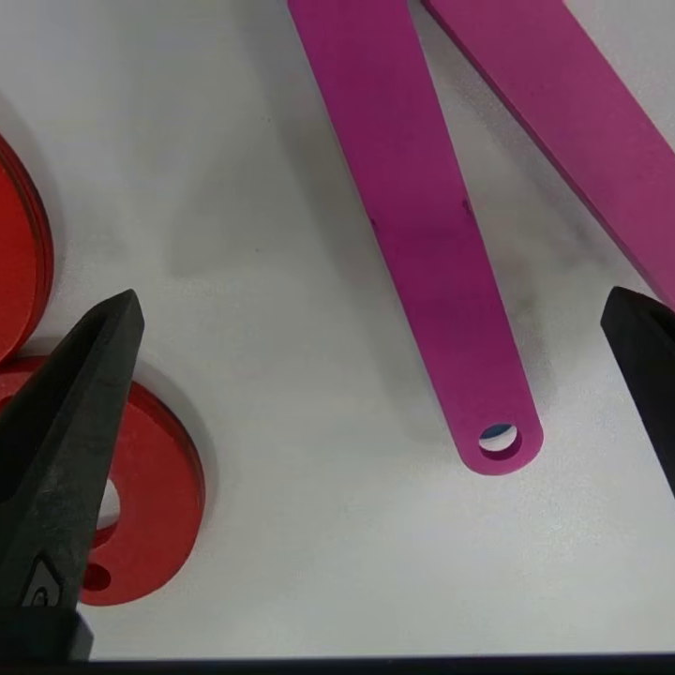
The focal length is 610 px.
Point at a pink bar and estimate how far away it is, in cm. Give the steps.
Pixel: (355, 31)
Edges: (379, 243), (472, 211)
Apparent size = √((472 − 379)² + (243 − 211)²) = 98 px
Physical size ≈ 1.9 cm
Distance from the camera = focal length × physical size ÷ apparent size = 610 × 1.9 ÷ 98 = 11.8 cm
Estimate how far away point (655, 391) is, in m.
0.102
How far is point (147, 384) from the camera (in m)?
0.145
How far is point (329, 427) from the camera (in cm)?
14.9
